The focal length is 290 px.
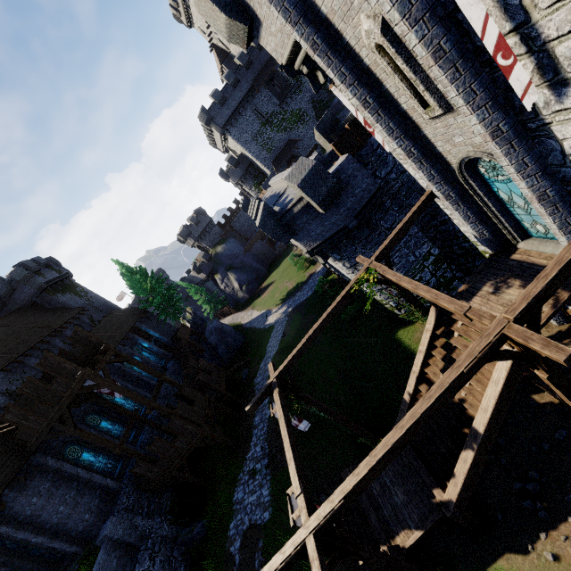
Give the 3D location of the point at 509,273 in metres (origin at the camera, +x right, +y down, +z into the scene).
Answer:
(7.22, -0.39, 9.19)

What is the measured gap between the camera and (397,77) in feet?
22.2

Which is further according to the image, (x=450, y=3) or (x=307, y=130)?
(x=307, y=130)

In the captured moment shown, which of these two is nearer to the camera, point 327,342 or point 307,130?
point 327,342

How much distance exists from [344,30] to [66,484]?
2605 cm

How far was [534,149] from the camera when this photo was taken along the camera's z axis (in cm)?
586

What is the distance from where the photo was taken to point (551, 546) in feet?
25.5

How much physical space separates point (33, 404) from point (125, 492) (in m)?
9.55

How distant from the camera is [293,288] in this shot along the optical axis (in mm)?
39219

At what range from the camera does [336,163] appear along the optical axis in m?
13.4

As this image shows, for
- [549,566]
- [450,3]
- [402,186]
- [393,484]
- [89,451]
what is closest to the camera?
[450,3]

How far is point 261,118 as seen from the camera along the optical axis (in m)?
42.4

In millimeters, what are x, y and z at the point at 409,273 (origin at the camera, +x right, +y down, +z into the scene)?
(6818, -660, 15641)

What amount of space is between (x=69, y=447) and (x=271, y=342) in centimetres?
1924

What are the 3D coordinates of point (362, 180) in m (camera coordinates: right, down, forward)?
(3.56, -4.83, 13.16)

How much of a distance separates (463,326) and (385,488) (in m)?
6.97

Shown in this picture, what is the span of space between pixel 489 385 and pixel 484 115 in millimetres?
6914

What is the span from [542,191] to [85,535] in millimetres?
27223

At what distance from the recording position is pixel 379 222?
567 inches

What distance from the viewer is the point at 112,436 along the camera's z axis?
22.0 m

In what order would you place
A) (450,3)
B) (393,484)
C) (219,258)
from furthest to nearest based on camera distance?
(219,258) → (393,484) → (450,3)

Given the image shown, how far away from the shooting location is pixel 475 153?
23.7ft

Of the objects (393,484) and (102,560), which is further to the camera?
(102,560)
